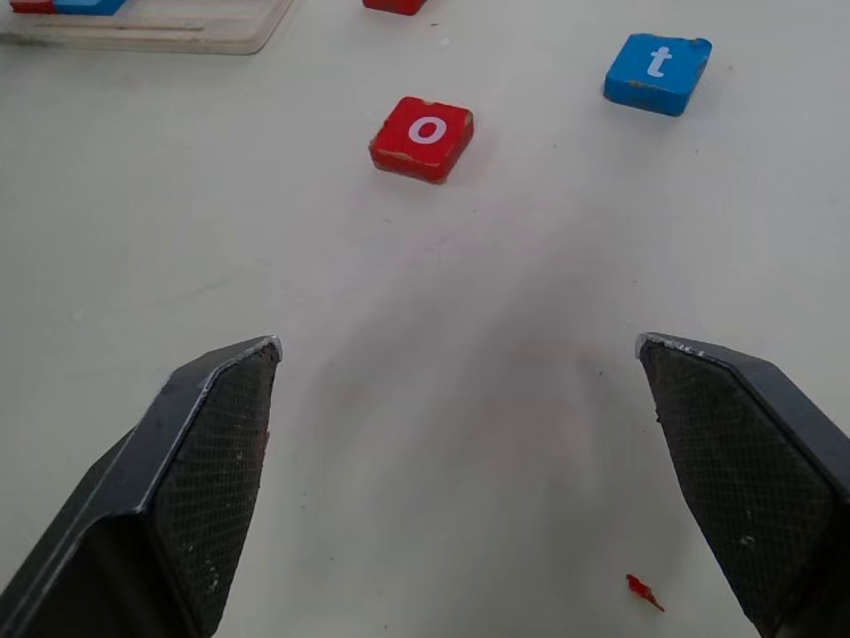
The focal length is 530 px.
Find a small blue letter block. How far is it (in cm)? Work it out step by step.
Location: (654, 76)
Opposite edges: (615, 61), (698, 79)
Size in the image = √((698 − 615)² + (79 − 61)²) = 85 px
Physical size ≈ 2.9 cm
Depth = focal length × physical size / size in the image = 530 × 2.9 / 85 = 18.1 cm
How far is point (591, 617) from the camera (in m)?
0.106
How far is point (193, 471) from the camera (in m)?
0.064
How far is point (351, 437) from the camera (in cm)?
14.0
